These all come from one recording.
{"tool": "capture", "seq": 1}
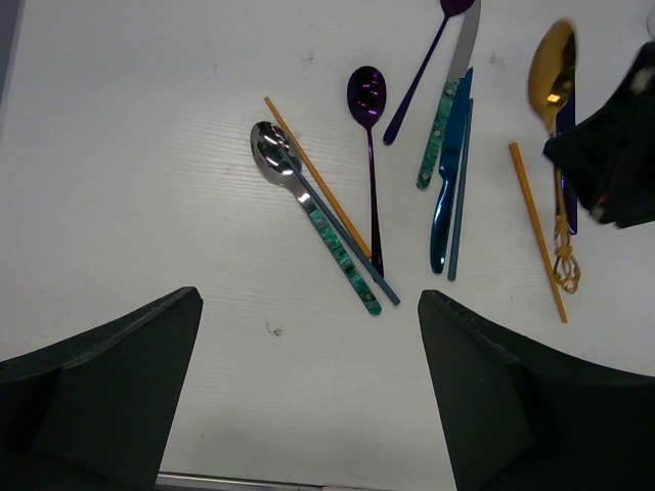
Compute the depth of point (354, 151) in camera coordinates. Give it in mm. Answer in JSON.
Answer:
{"value_mm": 394}
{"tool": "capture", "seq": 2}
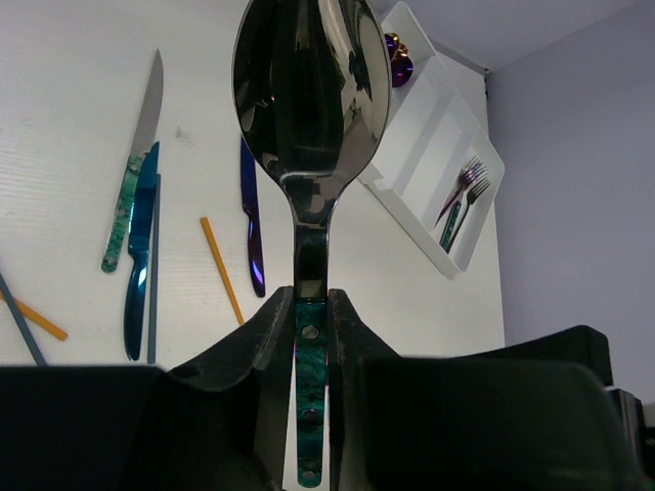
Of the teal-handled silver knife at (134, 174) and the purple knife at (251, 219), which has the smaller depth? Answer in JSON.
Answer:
{"value": "teal-handled silver knife"}
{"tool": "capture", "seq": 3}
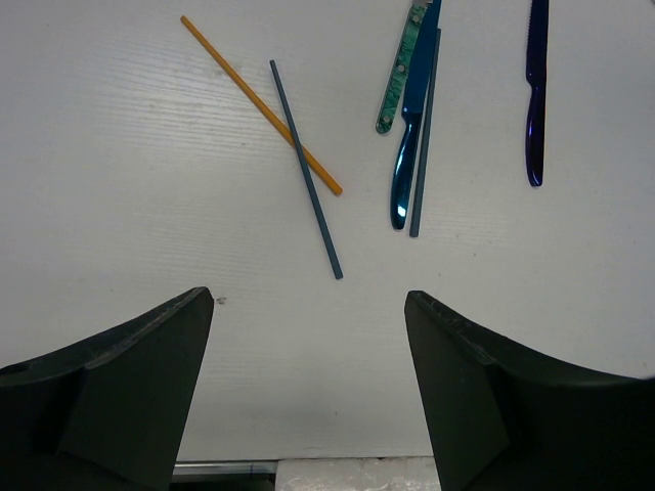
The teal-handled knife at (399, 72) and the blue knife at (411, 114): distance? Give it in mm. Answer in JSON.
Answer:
{"value_mm": 37}
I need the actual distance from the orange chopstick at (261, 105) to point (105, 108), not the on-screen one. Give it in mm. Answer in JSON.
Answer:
{"value_mm": 119}
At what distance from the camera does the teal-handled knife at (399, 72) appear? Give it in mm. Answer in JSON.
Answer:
{"value_mm": 341}
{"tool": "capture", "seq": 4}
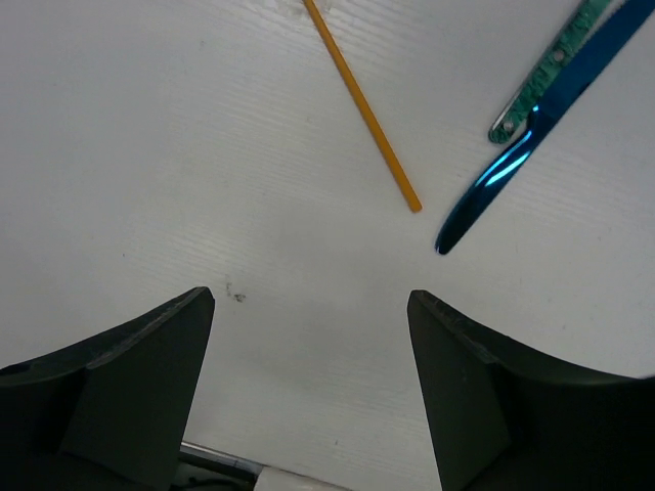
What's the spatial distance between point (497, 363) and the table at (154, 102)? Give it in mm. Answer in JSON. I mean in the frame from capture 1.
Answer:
{"value_mm": 401}
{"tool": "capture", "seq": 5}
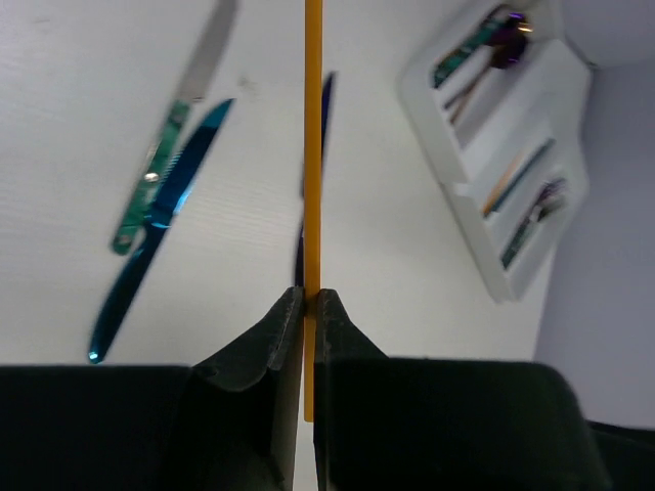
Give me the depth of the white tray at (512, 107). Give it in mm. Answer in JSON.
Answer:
{"value_mm": 538}
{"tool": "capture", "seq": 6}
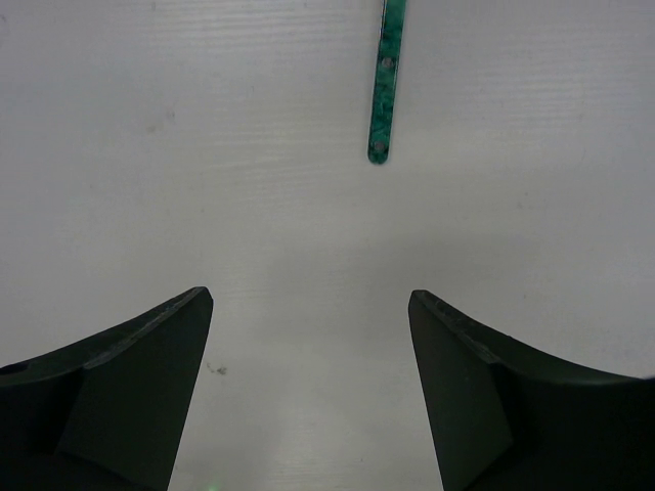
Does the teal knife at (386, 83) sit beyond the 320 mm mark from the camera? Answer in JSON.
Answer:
{"value": false}
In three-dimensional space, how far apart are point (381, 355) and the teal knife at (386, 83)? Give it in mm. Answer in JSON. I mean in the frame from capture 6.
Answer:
{"value_mm": 188}
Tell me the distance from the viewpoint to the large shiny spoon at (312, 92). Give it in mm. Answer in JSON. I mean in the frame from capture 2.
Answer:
{"value_mm": 104}
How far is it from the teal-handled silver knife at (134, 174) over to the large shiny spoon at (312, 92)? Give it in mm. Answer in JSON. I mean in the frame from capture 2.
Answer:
{"value_mm": 332}
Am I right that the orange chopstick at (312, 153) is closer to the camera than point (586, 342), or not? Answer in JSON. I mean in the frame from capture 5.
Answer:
{"value": true}
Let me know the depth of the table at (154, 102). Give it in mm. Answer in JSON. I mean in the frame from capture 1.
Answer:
{"value_mm": 387}
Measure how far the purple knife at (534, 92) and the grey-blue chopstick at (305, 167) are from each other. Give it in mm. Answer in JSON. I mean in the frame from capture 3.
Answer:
{"value_mm": 231}
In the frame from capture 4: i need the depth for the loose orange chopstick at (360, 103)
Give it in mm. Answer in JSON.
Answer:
{"value_mm": 242}
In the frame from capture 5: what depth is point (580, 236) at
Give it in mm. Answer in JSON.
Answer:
{"value_mm": 710}
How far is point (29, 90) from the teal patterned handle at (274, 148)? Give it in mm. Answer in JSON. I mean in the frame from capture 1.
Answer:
{"value_mm": 248}
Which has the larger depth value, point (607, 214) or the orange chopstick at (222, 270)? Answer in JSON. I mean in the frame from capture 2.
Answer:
{"value": "point (607, 214)"}
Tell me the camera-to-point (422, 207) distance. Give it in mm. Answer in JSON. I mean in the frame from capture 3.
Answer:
{"value_mm": 358}
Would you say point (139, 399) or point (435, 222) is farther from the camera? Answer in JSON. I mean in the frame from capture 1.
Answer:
{"value": "point (435, 222)"}
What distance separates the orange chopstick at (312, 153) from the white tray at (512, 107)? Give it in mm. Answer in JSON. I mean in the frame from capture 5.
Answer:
{"value_mm": 522}
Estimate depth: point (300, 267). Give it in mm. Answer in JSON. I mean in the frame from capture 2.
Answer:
{"value_mm": 128}
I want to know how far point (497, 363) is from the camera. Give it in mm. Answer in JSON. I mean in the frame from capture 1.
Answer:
{"value_mm": 84}
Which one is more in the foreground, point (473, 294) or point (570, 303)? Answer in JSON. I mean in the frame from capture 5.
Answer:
{"value": "point (473, 294)"}
